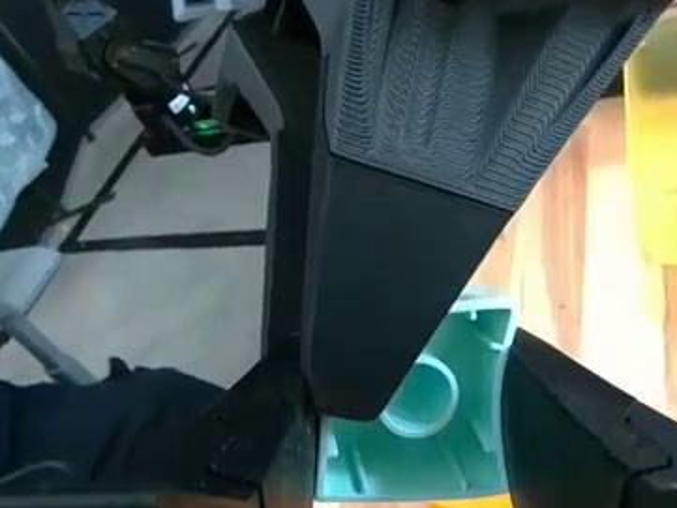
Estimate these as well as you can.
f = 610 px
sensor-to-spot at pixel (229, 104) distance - 7 inches
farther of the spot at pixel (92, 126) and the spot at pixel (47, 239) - the spot at pixel (92, 126)
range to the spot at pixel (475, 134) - 3 inches
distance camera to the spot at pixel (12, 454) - 27 inches
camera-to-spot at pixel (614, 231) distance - 16 inches
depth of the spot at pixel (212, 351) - 66 inches
